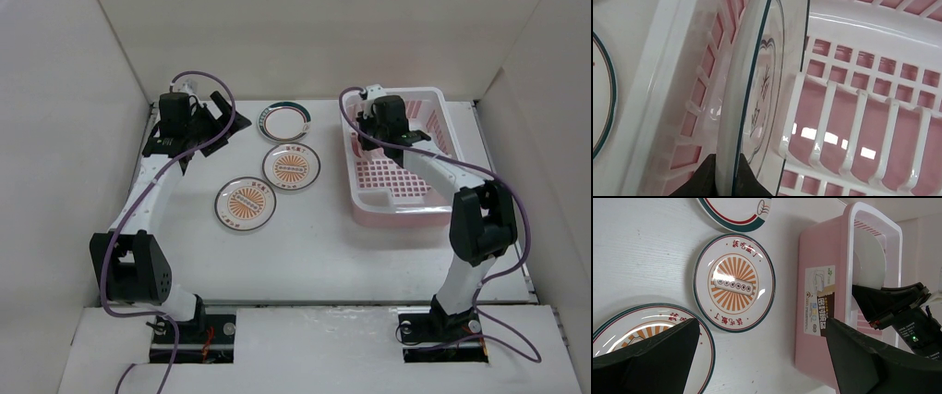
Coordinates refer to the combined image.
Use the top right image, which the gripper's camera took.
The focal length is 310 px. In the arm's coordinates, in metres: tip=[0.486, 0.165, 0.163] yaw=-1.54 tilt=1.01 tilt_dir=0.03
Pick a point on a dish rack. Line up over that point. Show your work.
Dish rack: pixel (682, 32)
Spot straight below the gripper: (727, 160)
Offset right in the picture ≈ -0.019 m
Offset up in the picture ≈ 0.056 m
Picture right, in the arm's axes = (cos(yaw), sin(yaw)) = (cos(-1.54), sin(-1.54)) = (0.031, -1.000)
Picture up, in the arm's axes = (-sin(yaw), cos(yaw)) = (1.000, 0.031)
Move = offset right × picture right + offset up × picture up = -0.019 × (0.031, -1.000) + 0.056 × (1.000, 0.031) = (0.055, 0.021) m
Target = tip + move = (0.486, 0.165) + (0.055, 0.021) = (0.541, 0.186) m
Distance to move = √(0.055² + 0.021²) = 0.059 m
Lined up before moving (within 0.02 m)? 0.059 ≥ 0.02, so no
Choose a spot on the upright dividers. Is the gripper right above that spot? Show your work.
Upright dividers: pixel (855, 132)
Spot straight below the gripper: (727, 160)
Offset right in the picture ≈ 0.105 m
Offset up in the picture ≈ 0.023 m
Picture right, in the arm's axes = (cos(yaw), sin(yaw)) = (cos(-1.54), sin(-1.54)) = (0.031, -1.000)
Picture up, in the arm's axes = (-sin(yaw), cos(yaw)) = (1.000, 0.031)
Move = offset right × picture right + offset up × picture up = 0.105 × (0.031, -1.000) + 0.023 × (1.000, 0.031) = (0.026, -0.104) m
Target = tip + move = (0.486, 0.165) + (0.026, -0.104) = (0.512, 0.061) m
Distance to move = √(0.026² + (-0.104)²) = 0.107 m
Lined up (within 0.02 m)? 0.107 ≥ 0.02, so no
